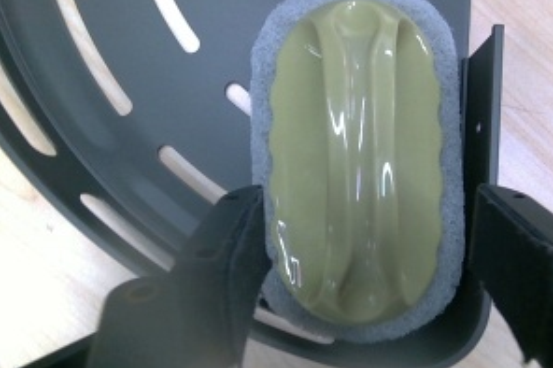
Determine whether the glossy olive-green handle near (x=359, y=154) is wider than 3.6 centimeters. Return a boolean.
True
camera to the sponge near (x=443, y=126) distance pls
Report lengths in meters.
Approximately 0.144 meters.
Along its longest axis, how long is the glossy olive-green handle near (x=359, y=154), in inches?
Approximately 4.2 inches.
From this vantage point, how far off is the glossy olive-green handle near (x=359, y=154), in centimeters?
Approximately 12.9 centimeters.
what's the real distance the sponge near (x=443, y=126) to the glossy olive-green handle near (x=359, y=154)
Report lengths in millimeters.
Approximately 36 millimeters.
